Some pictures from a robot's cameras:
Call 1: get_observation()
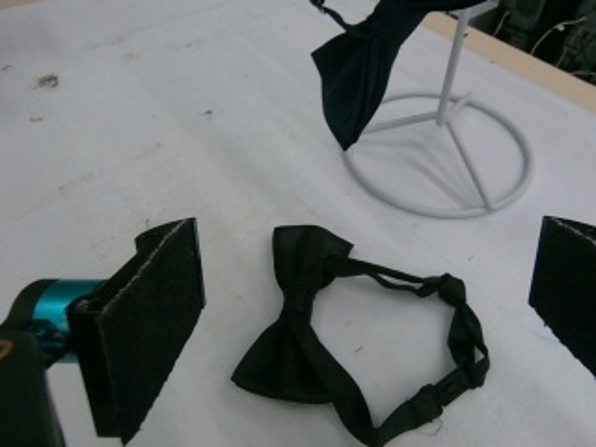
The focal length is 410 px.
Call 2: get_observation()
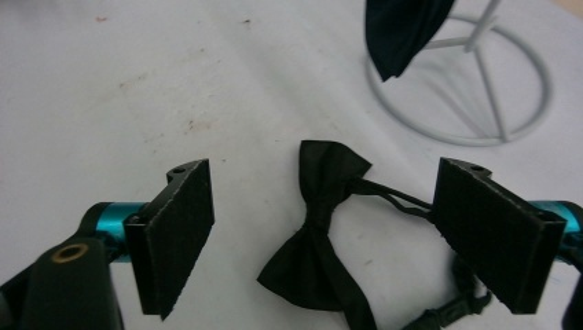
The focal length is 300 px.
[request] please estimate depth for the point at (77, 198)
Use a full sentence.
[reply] From where the picture was taken, the point at (77, 198) is about 8 inches away.
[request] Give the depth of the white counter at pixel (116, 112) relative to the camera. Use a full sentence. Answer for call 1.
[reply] The camera sees the white counter at pixel (116, 112) at a depth of 13 inches.
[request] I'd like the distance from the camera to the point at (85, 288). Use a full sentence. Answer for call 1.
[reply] Along the camera's viewing axis, the point at (85, 288) is 3 inches out.
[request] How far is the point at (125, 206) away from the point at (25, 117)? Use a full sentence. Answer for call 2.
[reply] A string stretched from the point at (125, 206) to the point at (25, 117) would measure 9 inches.
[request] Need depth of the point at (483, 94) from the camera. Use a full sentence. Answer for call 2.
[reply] The depth at the point at (483, 94) is 9 inches.
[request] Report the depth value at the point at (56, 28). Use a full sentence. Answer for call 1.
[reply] Measured from the camera, the point at (56, 28) is 17 inches away.
